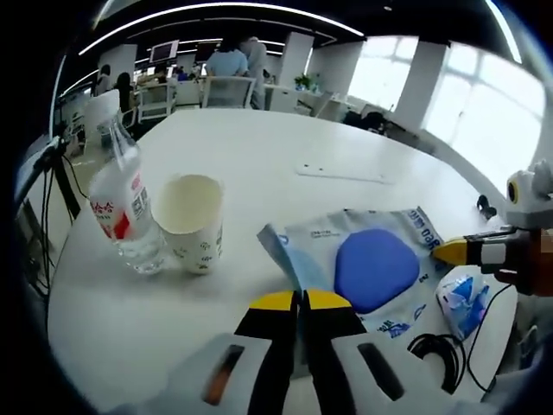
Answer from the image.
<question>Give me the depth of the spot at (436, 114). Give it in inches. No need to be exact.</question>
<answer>Maybe 70 in.</answer>
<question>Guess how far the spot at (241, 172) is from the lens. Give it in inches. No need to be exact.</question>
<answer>That's 13 in.</answer>
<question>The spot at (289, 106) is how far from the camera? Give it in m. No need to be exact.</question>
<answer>Maybe 2.63 m.</answer>
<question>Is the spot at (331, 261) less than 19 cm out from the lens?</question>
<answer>yes</answer>
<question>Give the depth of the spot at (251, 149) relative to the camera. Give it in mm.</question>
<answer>About 409 mm.</answer>
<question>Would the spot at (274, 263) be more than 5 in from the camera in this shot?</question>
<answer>yes</answer>
